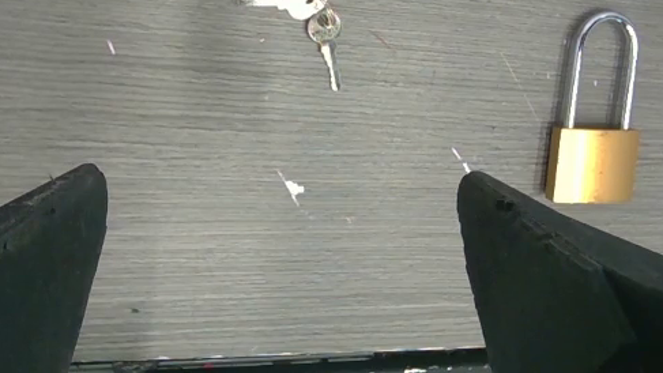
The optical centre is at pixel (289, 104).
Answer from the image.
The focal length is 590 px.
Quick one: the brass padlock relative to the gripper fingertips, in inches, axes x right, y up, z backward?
(7.2, -0.4, -7.7)

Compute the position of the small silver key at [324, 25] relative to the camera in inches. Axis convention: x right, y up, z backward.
(0.7, 1.7, -12.3)

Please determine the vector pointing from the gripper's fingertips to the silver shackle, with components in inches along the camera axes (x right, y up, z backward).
(7.6, 2.8, -7.9)

